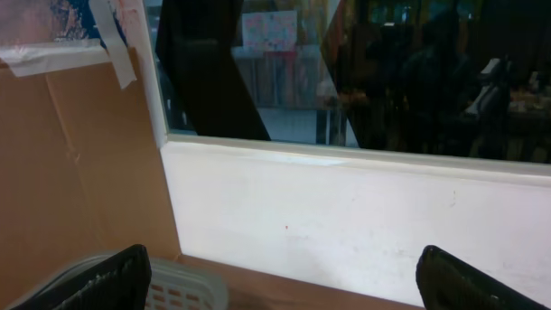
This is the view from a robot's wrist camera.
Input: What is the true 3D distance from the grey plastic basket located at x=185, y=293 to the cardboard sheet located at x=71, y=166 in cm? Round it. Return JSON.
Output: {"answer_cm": 33}
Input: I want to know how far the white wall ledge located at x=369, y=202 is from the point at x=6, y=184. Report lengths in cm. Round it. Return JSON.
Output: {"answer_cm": 66}
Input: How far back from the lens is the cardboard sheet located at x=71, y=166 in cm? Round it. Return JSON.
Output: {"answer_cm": 56}
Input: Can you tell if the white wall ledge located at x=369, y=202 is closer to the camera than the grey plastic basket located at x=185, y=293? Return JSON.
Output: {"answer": false}
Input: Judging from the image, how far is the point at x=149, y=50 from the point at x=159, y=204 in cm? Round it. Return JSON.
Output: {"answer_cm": 40}
